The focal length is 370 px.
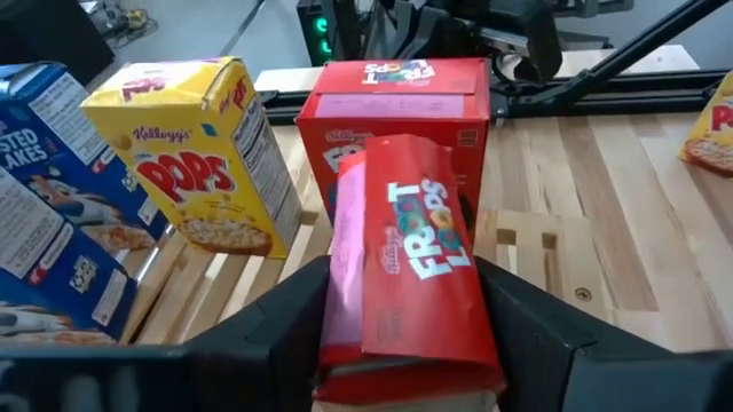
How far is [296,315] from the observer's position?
0.224 feet

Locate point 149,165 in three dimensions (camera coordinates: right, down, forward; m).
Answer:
(-0.120, -0.024, 0.201)

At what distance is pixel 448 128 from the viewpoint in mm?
131

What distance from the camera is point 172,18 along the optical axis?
328.0cm

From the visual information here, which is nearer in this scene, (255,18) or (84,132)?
(84,132)

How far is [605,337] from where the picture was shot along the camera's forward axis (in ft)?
0.20

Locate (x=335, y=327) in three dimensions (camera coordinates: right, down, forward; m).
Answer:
(-0.007, 0.025, 0.078)

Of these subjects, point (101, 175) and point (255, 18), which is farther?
point (255, 18)

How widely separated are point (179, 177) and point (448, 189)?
165 millimetres

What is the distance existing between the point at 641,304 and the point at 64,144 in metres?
0.48

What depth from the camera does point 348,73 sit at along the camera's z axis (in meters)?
0.15

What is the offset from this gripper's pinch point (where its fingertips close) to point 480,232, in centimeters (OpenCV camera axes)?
(6.3, -0.4, 13.3)

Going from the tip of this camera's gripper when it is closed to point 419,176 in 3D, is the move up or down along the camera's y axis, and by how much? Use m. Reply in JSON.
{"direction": "up", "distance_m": 0.028}

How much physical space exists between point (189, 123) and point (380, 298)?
0.457ft

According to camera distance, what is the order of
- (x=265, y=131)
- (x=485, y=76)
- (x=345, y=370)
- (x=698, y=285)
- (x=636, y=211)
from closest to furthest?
(x=345, y=370)
(x=485, y=76)
(x=265, y=131)
(x=698, y=285)
(x=636, y=211)

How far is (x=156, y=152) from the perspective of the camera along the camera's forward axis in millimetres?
192

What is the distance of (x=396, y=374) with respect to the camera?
7.4 cm

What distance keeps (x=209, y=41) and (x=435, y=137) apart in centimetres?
325.2

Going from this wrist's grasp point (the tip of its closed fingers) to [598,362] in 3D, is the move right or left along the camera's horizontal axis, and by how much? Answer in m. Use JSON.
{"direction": "right", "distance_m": 0.023}

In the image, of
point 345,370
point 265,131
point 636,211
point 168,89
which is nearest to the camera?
point 345,370

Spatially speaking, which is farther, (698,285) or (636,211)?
(636,211)

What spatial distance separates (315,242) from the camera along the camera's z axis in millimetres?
257

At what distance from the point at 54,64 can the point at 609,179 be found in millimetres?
548

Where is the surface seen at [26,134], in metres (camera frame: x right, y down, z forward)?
(-0.184, -0.040, 0.198)

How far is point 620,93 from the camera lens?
54.7cm

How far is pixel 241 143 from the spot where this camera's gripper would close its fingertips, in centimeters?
11.6

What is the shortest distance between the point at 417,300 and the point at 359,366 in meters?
0.02
